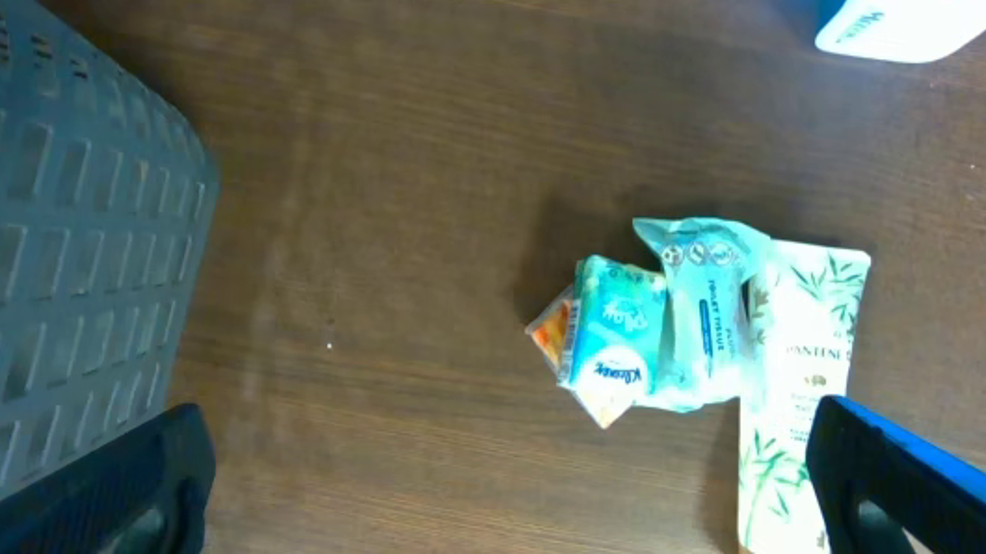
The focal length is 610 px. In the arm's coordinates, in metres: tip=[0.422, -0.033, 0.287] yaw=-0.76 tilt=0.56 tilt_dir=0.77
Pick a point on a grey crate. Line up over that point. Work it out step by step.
Grey crate: pixel (69, 179)
Where the gripper would land: (501, 321)
Gap right in the image ≈ -0.167 m
Gap up in the image ≈ 0.062 m
Image right, in the arm's axes = (cos(yaw), sin(yaw)) = (cos(-0.76), sin(-0.76)) = (0.725, -0.689)
Image up, in the arm's axes = (-sin(yaw), cos(yaw)) = (0.689, 0.725)
Move = gap right × image right + gap up × image up = -0.167 × (0.725, -0.689) + 0.062 × (0.689, 0.725) = (-0.078, 0.160) m
Target = tip + move = (0.422, -0.033) + (-0.078, 0.160) = (0.344, 0.127) m
Length of the move = √((-0.078)² + 0.160²) = 0.178 m
Lined up already (within 0.02 m)? 0.178 ≥ 0.02, so no
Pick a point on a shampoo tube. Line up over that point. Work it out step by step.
Shampoo tube: pixel (808, 283)
Where the gripper would land: (501, 321)
Gap right in the image ≈ 0.189 m
Gap up in the image ≈ 0.025 m
Image right, in the arm's axes = (cos(yaw), sin(yaw)) = (cos(-0.76), sin(-0.76)) = (0.725, -0.689)
Image up, in the arm's axes = (-sin(yaw), cos(yaw)) = (0.689, 0.725)
Move = gap right × image right + gap up × image up = 0.189 × (0.725, -0.689) + 0.025 × (0.689, 0.725) = (0.154, -0.112) m
Target = tip + move = (0.422, -0.033) + (0.154, -0.112) = (0.576, -0.145) m
Length of the move = √(0.154² + (-0.112)²) = 0.190 m
Lined up already (within 0.02 m)? 0.190 ≥ 0.02, so no
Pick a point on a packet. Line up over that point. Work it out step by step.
Packet: pixel (709, 250)
Where the gripper would land: (501, 321)
Gap right in the image ≈ 0.121 m
Gap up in the image ≈ 0.045 m
Image right, in the arm's axes = (cos(yaw), sin(yaw)) = (cos(-0.76), sin(-0.76)) = (0.725, -0.689)
Image up, in the arm's axes = (-sin(yaw), cos(yaw)) = (0.689, 0.725)
Move = gap right × image right + gap up × image up = 0.121 × (0.725, -0.689) + 0.045 × (0.689, 0.725) = (0.119, -0.051) m
Target = tip + move = (0.422, -0.033) + (0.119, -0.051) = (0.541, -0.084) m
Length of the move = √(0.119² + (-0.051)²) = 0.129 m
Lined up already (within 0.02 m)? 0.129 ≥ 0.02, so no
